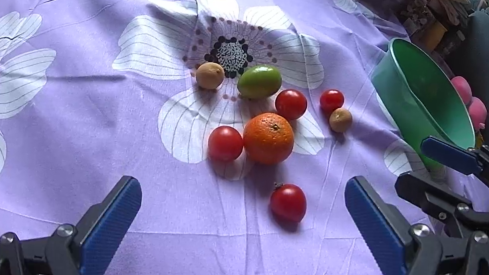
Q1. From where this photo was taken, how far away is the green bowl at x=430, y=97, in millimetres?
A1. 358 mm

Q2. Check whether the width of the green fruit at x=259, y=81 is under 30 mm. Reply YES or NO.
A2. NO

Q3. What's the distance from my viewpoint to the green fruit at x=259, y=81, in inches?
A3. 9.0 in

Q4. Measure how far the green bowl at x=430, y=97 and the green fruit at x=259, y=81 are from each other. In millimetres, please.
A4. 351 mm

